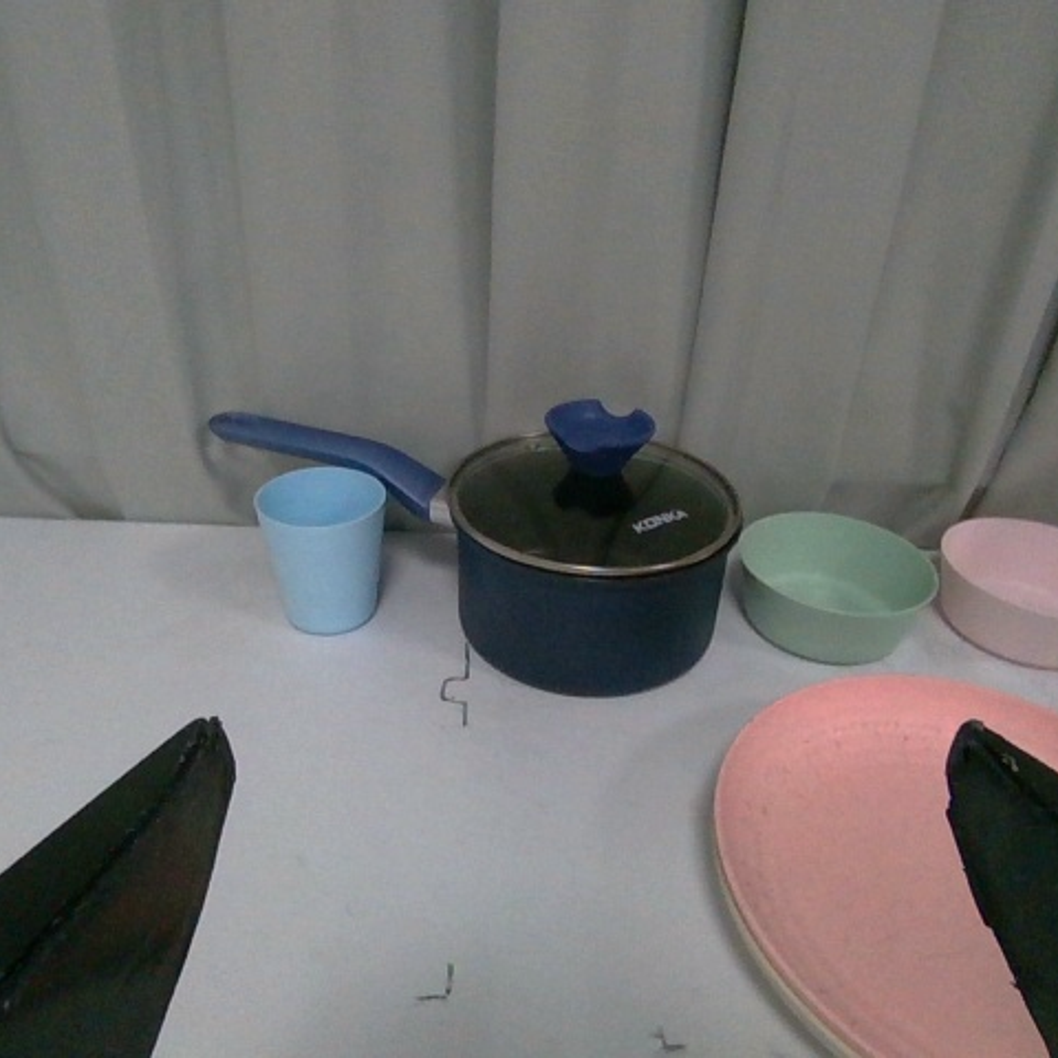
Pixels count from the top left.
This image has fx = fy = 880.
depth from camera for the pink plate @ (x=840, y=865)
391 millimetres
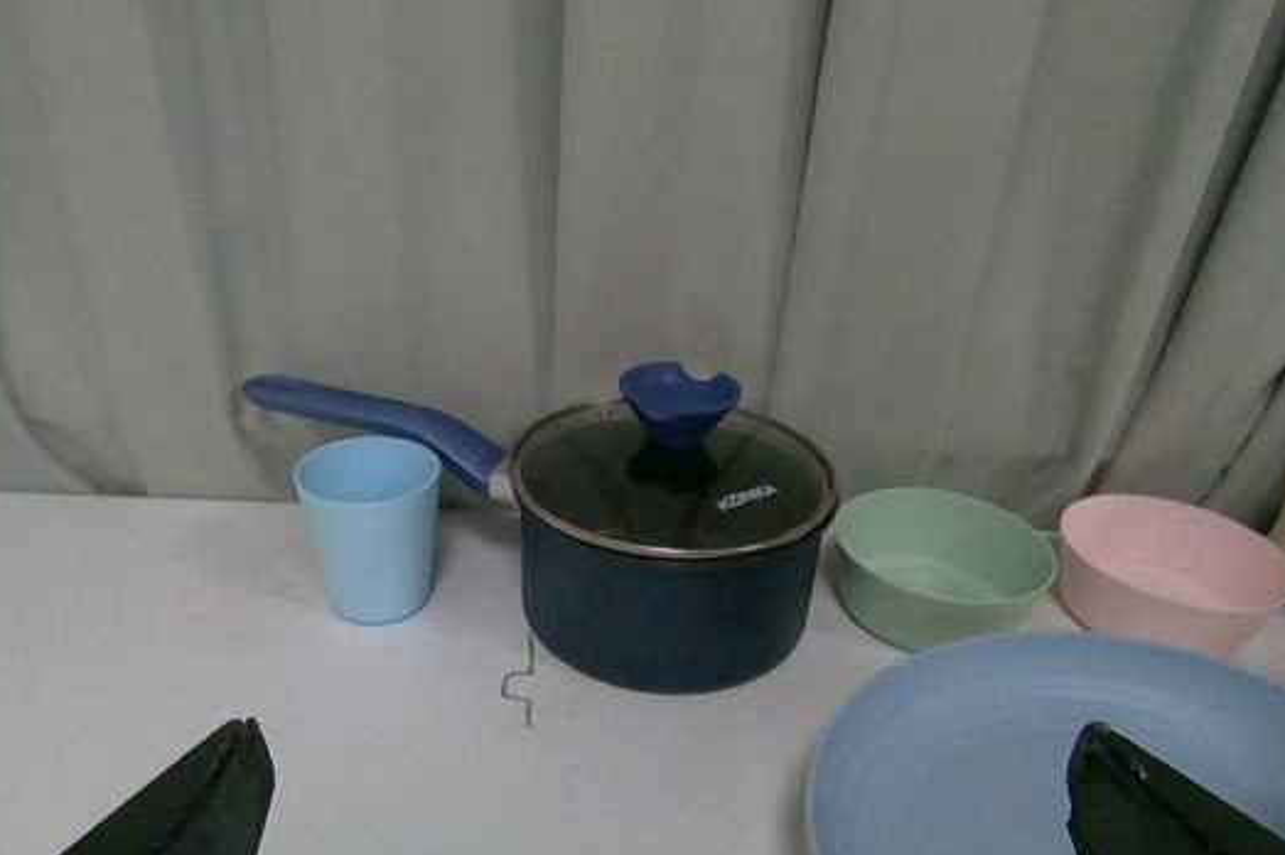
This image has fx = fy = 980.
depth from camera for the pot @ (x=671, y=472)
502 millimetres
